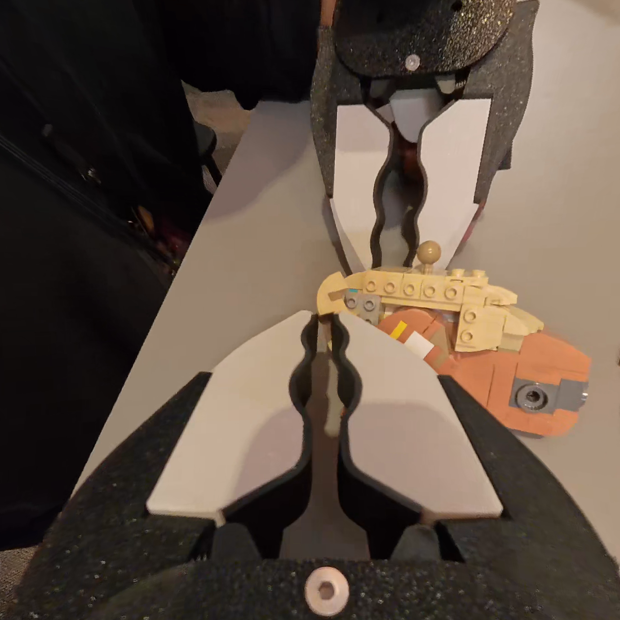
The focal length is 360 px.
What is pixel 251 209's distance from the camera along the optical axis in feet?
0.878

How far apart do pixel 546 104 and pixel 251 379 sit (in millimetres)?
296

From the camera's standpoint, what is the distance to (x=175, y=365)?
0.696ft

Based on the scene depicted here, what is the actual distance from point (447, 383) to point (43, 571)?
8.7cm

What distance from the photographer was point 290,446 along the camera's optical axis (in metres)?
0.073

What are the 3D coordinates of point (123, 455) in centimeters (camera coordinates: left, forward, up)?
(3.7, 7.2, -3.0)

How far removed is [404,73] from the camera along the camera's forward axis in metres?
0.163

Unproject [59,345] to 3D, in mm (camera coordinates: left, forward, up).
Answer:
(144, 214, -22)

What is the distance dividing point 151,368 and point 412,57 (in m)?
0.202

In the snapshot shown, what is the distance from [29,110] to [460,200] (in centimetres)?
21.6

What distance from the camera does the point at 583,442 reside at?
149mm

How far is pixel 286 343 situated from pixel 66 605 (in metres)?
0.071

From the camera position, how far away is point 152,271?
0.262 m

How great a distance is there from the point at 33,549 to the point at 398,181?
119.3 cm

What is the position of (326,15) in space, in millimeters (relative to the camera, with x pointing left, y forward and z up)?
(-10, 216, 161)

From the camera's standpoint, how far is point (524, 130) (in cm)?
25.3

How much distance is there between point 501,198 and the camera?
0.747 ft

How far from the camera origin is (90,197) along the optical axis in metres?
0.227
